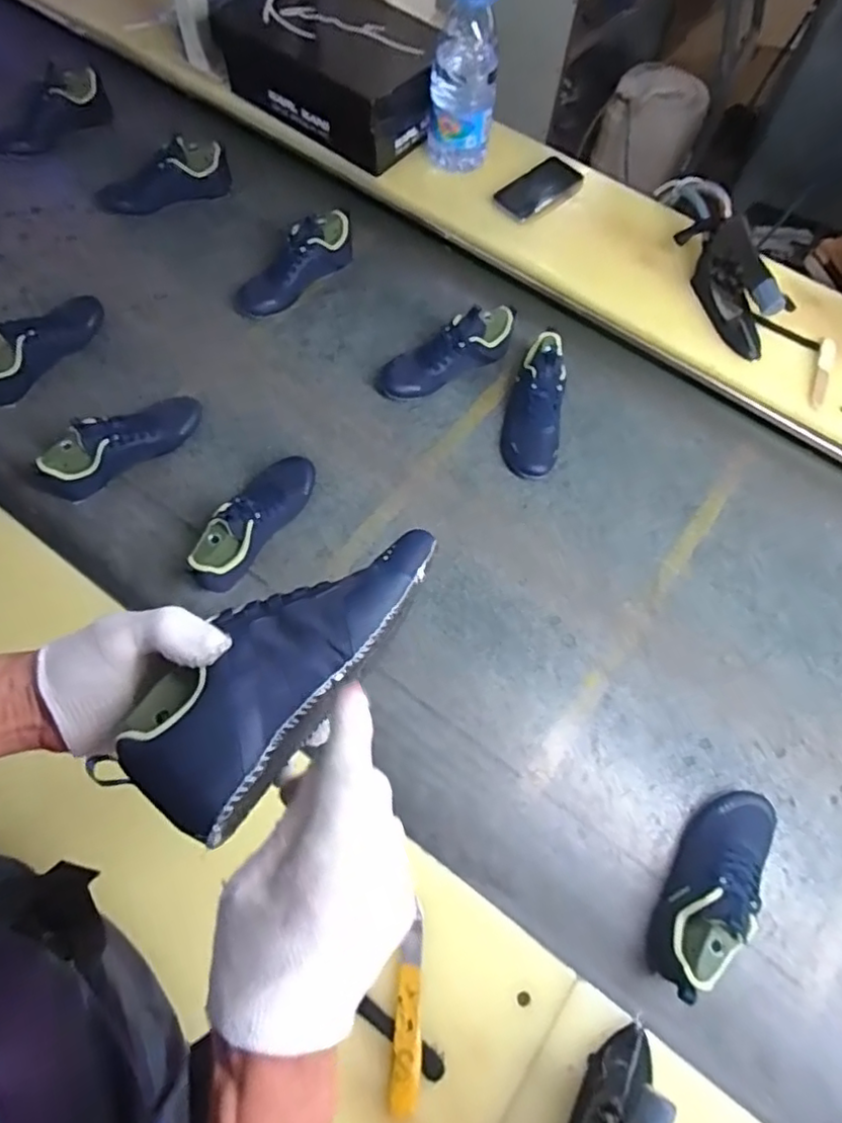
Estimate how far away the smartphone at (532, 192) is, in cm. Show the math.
Opposite edges: (505, 213), (573, 168)
Physical span across the line of sight ≈ 13.5 cm
Span in pixels = √((573 - 505)² + (213 - 168)²) = 82 px
Focal length ≈ 620 px
Distance from the camera = focal length · physical span / span in pixels = 620 · 13.5 / 82 = 102.1 cm
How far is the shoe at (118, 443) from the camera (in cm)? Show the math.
Opposite edges: (37, 484), (194, 399)
Physical span across the line of sight ≈ 23.8 cm
Span in pixels = √((194 - 37)² + (484 - 399)²) = 179 px
Distance from the camera = focal length · physical span / span in pixels = 620 · 23.8 / 179 = 82.4 cm
